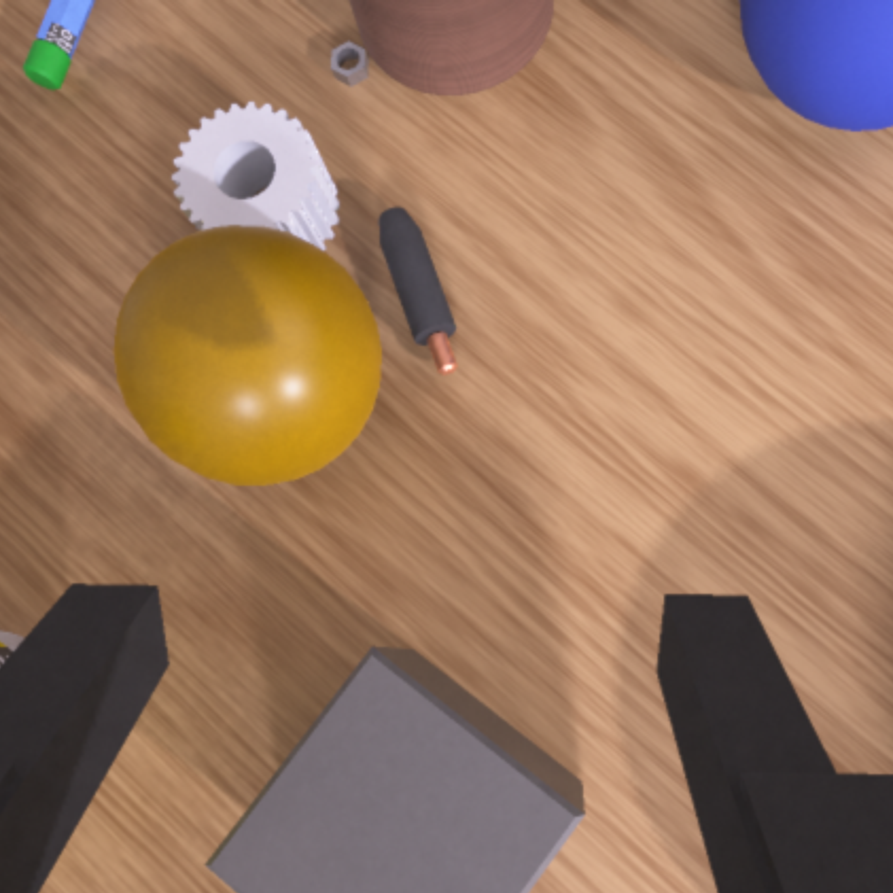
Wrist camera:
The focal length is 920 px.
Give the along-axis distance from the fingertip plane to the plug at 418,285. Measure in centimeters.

Counting only the direction the gripper points, the plug at 418,285 is ahead of the jaw tips by 13.3 cm.

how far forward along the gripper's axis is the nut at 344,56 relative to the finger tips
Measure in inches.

Looking down the gripper's axis, the fingertips are behind the nut at 344,56 by 7.2 in.

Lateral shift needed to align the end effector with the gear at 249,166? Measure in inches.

The sideways correction needed to align the end effector with the gear at 249,166 is 2.2 in to the left.

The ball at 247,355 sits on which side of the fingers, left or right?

For alignment with the ball at 247,355, the direction of travel is left.

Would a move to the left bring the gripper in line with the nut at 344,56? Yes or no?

Yes.

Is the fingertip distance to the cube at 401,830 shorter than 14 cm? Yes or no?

Yes.

